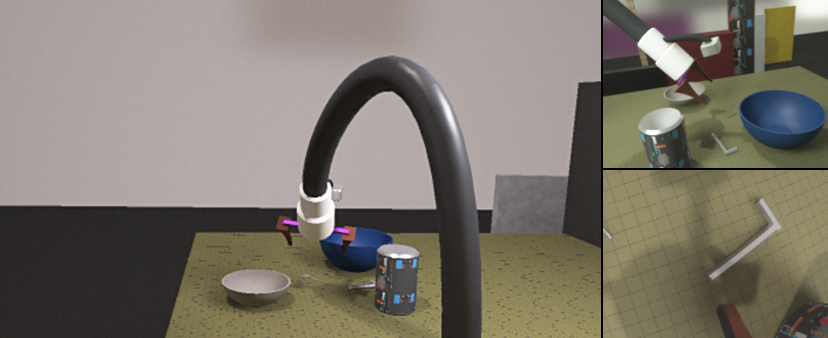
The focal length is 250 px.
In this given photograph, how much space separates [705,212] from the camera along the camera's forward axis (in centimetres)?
18.7

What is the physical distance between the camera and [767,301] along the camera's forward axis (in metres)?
0.199

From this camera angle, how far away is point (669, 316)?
0.177 meters

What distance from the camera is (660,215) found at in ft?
0.581
